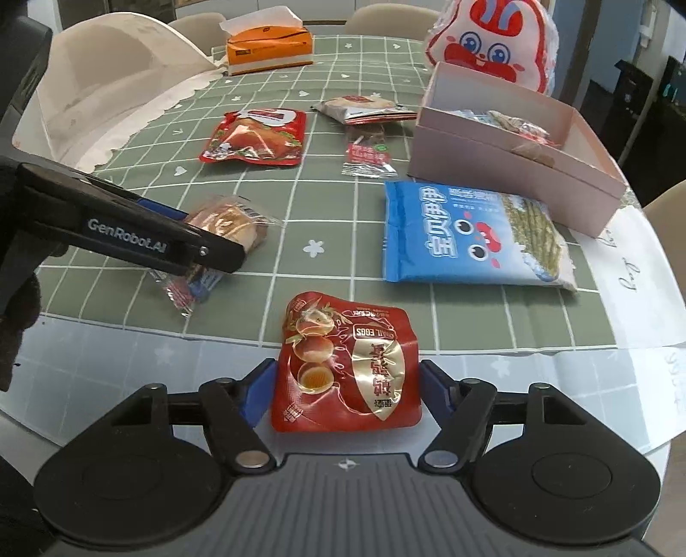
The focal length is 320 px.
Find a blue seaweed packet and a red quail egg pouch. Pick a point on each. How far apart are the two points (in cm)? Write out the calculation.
Blue seaweed packet: pixel (467, 236), depth ~ 20.0 cm
Red quail egg pouch: pixel (345, 368), depth ~ 12.4 cm
Gap across the image ~ 10.4 cm
Depth gap = 20.0 - 12.4 = 7.6 cm
Straight-line distance = sqrt(gap across the image**2 + depth gap**2) = sqrt(10.4**2 + 7.6**2) = 12.9 cm
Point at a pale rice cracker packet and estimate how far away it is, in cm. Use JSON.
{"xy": [365, 107], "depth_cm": 29.6}
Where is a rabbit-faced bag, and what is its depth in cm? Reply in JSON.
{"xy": [489, 43], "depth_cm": 33.9}
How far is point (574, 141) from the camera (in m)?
0.297
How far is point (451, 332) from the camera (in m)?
0.180
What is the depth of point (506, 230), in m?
0.203
